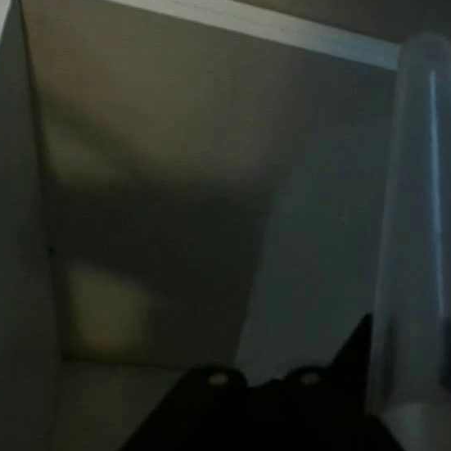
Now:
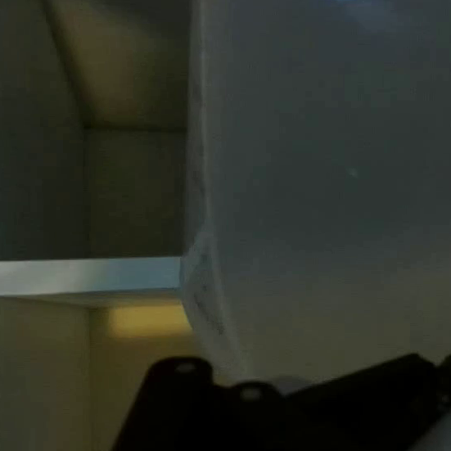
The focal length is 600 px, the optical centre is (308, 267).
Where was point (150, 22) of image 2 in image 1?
[179, 243]
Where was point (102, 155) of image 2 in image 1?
[80, 396]
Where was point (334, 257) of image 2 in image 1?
out of view
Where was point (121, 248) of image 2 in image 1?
out of view
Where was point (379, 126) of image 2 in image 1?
out of view
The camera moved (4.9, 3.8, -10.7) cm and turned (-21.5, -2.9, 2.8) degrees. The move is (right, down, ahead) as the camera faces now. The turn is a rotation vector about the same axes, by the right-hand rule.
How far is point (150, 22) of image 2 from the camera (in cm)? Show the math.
Same point in image 1: (179, 243)
Lens distortion: small
With the camera's turn undone = (179, 243) rotated by (21.5, 2.9, -2.8) degrees = (194, 11)
Parallax in x = 194 - 150 = 44 px
Pixels from centre = 194 - 308 = -114 px
Depth = (focal length * move right - pixels from centre * move ahead) / parallax = (600 * 4.9 - (-114) * (-10.7)) / 44 = (2940 - 1219.8) / 44 = 1720.2 / 44 = 39.1 cm
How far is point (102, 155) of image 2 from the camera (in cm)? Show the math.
Same point in image 1: (80, 396)
Lens distortion: small
With the camera's turn undone = (80, 396) rotated by (21.5, 2.9, -2.8) degrees = (118, 178)
Parallax in y = 178 - 155 = 23 px
Pixels from centre = 178 - 267 = -89 px
Depth = (focal length * move down - pixels from centre * move ahead) / parallax = (600 * 3.8 - (-89) * (-10.7)) / 23 = (2280 - 952.3) / 23 = 1327.7 / 23 = 57.7 cm
